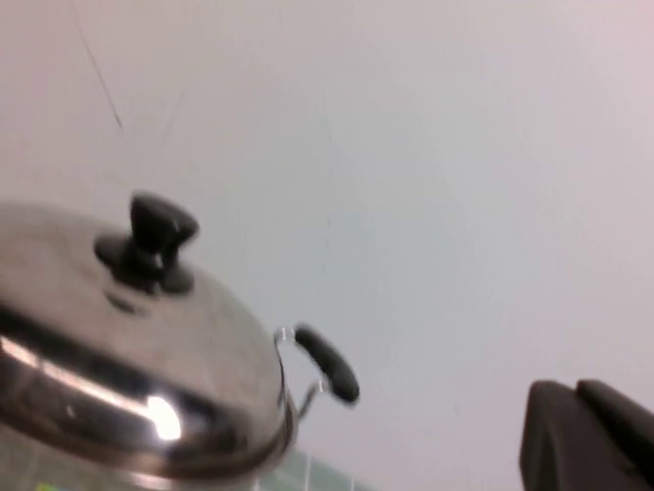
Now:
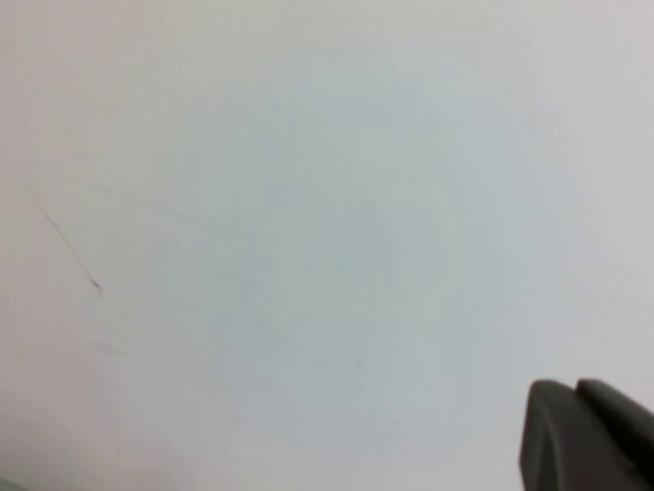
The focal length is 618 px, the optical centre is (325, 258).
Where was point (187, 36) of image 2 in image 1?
out of view
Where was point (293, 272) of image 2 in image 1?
[293, 142]
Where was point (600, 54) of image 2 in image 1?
[549, 0]
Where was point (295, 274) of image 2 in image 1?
[295, 144]
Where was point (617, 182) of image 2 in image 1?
[551, 103]
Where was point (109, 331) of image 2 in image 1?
[127, 174]
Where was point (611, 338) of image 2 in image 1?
[533, 231]
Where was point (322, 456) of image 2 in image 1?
[291, 311]
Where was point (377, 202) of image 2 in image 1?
[369, 91]
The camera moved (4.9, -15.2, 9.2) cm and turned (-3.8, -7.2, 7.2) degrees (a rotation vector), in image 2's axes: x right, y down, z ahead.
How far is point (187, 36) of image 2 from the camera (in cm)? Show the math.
Match in image 1: out of view, so can't triangulate
Depth by eye ≈ 41.1 cm
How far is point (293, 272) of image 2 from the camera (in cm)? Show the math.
Match in image 1: (293, 142)
Lens distortion: small
Without the rotation = (293, 142) rotated by (3.8, 7.2, -7.2) degrees = (354, 99)
Disparity in y = 99 - 272 = -173 px
Pixels from centre = 99 - 258 = -159 px
Depth = (focal length · move down - pixels from centre · move ahead) / disparity = (618 · (-15.2) - (-159) · 9.2) / (-173) = (-9393.6 - (-1462.8)) / (-173) = -7930.8 / (-173) = 45.8 cm
